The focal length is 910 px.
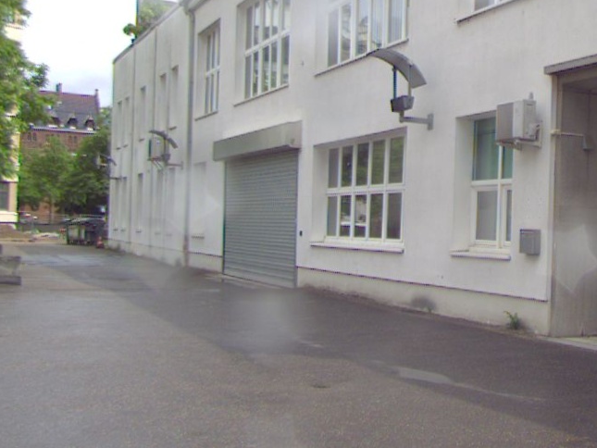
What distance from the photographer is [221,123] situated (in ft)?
89.6

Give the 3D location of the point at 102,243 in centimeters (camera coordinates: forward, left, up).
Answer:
(4237, 844, -84)

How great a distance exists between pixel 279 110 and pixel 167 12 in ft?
43.0

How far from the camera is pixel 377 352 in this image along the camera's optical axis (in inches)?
400

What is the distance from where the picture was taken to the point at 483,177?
14120 mm

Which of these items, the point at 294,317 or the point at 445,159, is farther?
the point at 445,159

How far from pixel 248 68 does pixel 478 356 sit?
17674 mm

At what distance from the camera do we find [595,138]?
12060mm

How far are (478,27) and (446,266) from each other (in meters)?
3.64

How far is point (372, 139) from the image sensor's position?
1882cm

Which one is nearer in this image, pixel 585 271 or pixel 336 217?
pixel 585 271

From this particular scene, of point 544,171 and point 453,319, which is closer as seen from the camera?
point 544,171

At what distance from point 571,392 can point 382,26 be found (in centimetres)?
848

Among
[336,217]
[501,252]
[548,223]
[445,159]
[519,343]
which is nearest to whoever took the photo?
[519,343]

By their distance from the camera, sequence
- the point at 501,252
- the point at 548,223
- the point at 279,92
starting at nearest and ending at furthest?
the point at 548,223, the point at 501,252, the point at 279,92

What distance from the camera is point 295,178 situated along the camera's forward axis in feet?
70.0

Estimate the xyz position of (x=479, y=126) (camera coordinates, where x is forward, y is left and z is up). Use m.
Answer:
(14.71, -2.98, 1.55)

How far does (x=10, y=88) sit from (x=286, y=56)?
1440 inches

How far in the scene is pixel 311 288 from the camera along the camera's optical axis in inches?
719

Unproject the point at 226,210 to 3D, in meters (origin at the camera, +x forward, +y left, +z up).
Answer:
(26.91, 1.97, 0.37)

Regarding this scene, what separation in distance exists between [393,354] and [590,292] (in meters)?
3.57

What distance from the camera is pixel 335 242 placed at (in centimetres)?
1898

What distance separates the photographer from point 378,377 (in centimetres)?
1772
